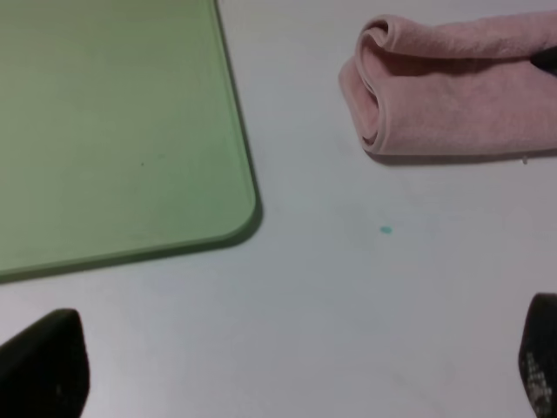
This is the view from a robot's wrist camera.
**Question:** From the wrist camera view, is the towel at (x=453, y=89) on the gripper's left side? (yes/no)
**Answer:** no

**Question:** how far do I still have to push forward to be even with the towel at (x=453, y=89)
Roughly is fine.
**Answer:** 12 inches

